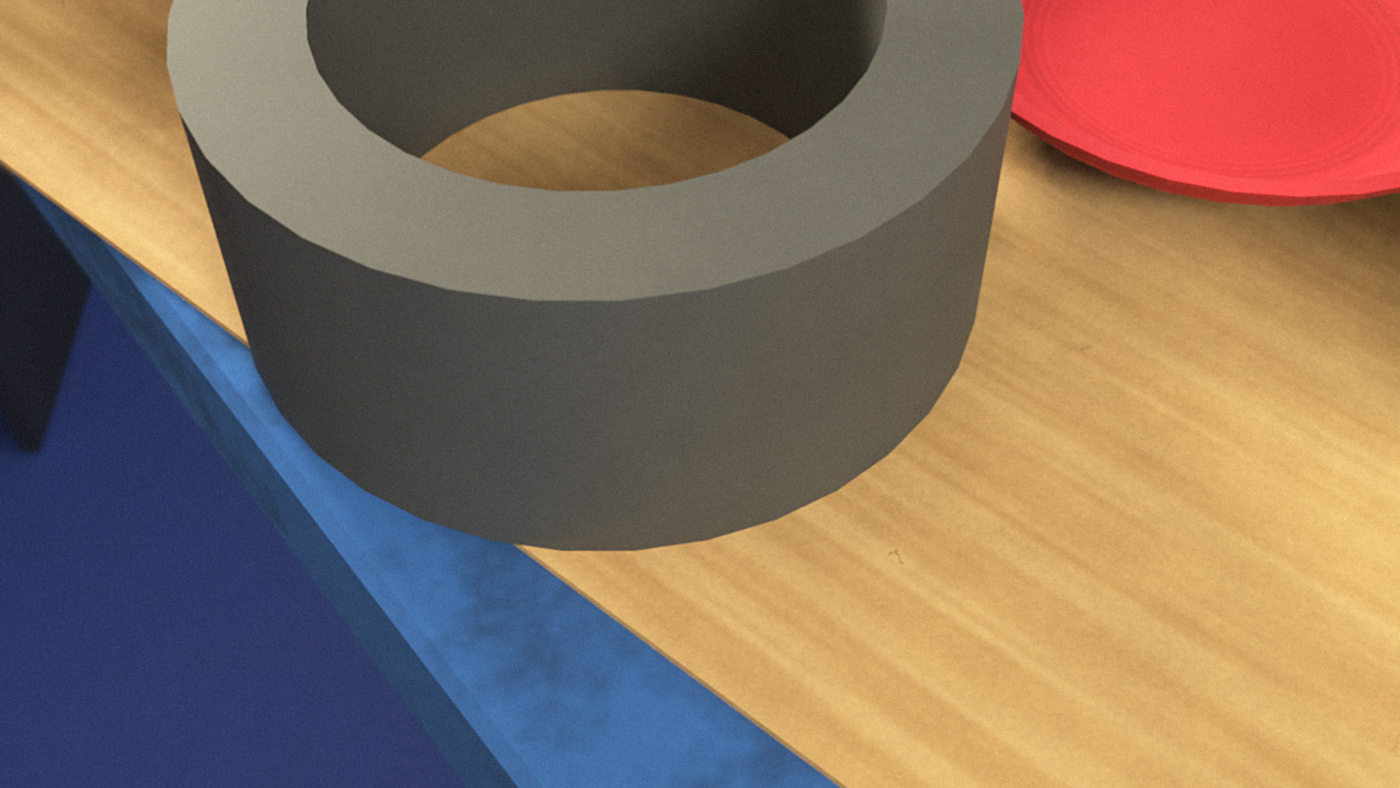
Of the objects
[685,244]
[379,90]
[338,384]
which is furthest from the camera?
[379,90]

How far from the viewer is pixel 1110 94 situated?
28.3 cm

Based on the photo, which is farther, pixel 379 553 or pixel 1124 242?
pixel 1124 242

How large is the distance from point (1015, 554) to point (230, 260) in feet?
0.36

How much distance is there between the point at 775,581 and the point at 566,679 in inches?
1.18

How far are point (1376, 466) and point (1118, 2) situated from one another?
0.328 feet

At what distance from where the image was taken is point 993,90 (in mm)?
216

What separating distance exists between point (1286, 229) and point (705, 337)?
0.11 m

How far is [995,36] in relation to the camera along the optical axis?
223 mm

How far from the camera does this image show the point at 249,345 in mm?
246

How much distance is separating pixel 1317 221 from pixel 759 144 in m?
0.09

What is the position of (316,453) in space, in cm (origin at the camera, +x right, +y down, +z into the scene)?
(-5.3, 0.8, 24.0)

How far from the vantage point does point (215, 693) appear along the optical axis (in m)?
1.21

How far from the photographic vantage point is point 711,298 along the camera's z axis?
0.20m

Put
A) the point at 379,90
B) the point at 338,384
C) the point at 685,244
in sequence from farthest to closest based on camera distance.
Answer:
1. the point at 379,90
2. the point at 338,384
3. the point at 685,244

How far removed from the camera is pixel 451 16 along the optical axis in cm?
26.7

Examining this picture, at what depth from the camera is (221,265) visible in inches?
10.40

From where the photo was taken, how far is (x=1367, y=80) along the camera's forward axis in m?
0.28

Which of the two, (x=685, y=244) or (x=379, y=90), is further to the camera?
(x=379, y=90)

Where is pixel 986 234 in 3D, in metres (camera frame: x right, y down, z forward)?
(0.039, -0.022, 0.238)

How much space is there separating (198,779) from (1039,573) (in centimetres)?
104.4

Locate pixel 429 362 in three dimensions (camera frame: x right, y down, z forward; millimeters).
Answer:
(-32, -4, 206)

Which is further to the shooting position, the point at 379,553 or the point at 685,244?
the point at 379,553
